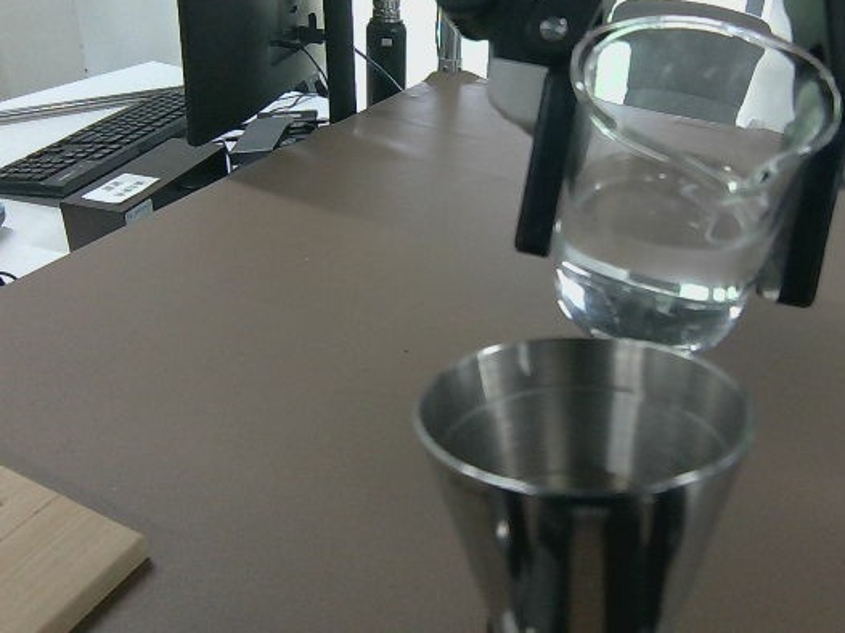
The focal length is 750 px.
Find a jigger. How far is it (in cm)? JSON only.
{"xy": [587, 455], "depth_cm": 14.1}
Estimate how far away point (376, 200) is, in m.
0.86
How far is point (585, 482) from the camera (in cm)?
14.0
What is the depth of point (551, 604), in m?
0.11
